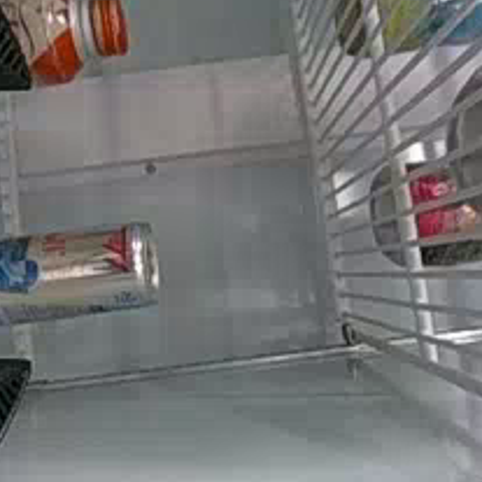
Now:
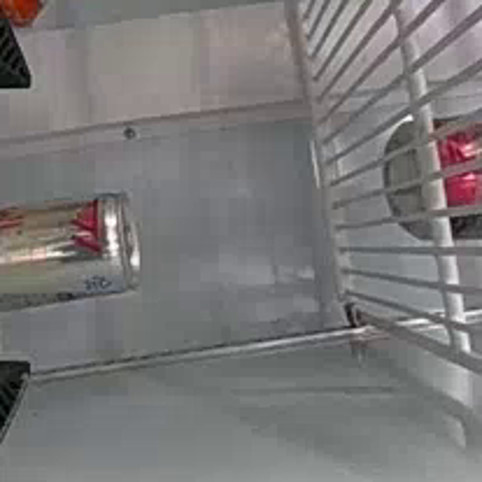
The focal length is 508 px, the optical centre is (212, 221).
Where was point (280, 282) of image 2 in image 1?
[286, 306]
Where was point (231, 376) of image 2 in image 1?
[237, 384]
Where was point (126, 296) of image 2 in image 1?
[146, 314]
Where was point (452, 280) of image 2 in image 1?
[422, 300]
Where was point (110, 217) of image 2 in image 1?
[136, 243]
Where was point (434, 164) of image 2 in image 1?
[406, 202]
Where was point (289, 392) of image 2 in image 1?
[286, 396]
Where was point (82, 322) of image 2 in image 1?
[105, 337]
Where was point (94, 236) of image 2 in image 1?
[123, 258]
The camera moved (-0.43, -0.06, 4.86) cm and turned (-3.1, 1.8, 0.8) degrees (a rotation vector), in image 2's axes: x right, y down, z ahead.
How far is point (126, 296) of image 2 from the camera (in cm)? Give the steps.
Match in image 1: (146, 314)
Lens distortion: small
Without the rotation = (146, 314) rotated by (3.1, -1.8, -0.8) degrees = (131, 287)
Shift in y = 287 − 296 = -9 px, too small to triangulate
Depth by eye ≈ 41.1 cm
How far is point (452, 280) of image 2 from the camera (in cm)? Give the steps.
Match in image 1: (422, 300)
Lens distortion: small
Without the rotation = (422, 300) rotated by (3.1, -1.8, -0.8) degrees = (403, 268)
Shift in x = 403 − 452 = -49 px
Pixels from centre = 403 − 212 = 191 px
Depth = (focal length × move right − pixels from centre × move ahead) ÷ shift = (508 × (-0.43) − 191 × 4.86) ÷ (-49) = (-218.44 − 928.26) ÷ (-49) = -1146.7 ÷ (-49) = 23.4 cm
